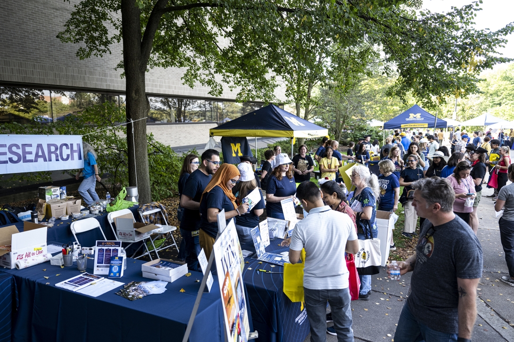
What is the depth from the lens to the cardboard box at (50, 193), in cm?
559.0
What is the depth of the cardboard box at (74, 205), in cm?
548.2
